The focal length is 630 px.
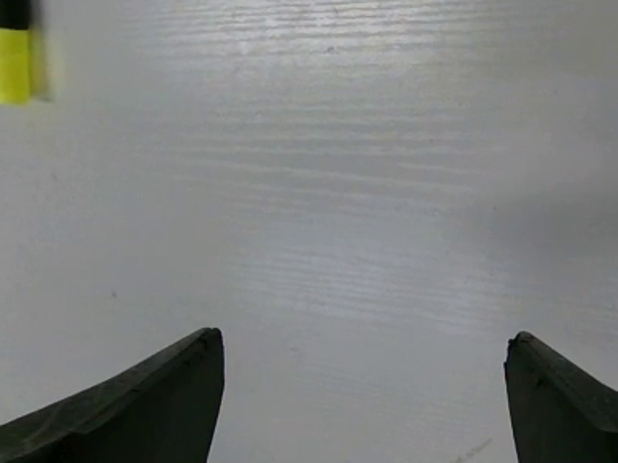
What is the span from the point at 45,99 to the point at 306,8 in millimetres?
137

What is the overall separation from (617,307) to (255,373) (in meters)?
0.167

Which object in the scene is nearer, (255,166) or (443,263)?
(443,263)

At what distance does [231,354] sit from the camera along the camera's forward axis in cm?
30.3

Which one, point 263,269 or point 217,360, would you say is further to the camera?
point 263,269

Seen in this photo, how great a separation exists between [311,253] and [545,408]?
0.165 metres

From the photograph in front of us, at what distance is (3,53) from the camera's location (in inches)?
11.17

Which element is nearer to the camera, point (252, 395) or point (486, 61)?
point (486, 61)

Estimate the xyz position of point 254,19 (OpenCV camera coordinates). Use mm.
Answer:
(-20, -79, 242)

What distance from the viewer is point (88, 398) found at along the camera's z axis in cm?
10.4

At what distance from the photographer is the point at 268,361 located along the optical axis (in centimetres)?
29.5

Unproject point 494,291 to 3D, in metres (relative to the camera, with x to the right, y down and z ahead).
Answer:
(0.071, 0.023, 0.234)

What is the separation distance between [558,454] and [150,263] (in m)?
0.239

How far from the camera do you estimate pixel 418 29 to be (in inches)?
8.49

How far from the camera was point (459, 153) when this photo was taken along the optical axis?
223mm

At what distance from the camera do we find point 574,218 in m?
0.211

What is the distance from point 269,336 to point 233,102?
0.345 feet

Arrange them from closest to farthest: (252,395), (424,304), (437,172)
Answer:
(437,172) → (424,304) → (252,395)

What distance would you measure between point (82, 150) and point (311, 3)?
0.133 m

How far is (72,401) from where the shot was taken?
103mm

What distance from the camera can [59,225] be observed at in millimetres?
323

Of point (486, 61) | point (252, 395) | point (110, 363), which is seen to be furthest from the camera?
point (110, 363)

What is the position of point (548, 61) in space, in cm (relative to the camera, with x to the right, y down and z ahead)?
(7.9, -5.6, 20.0)
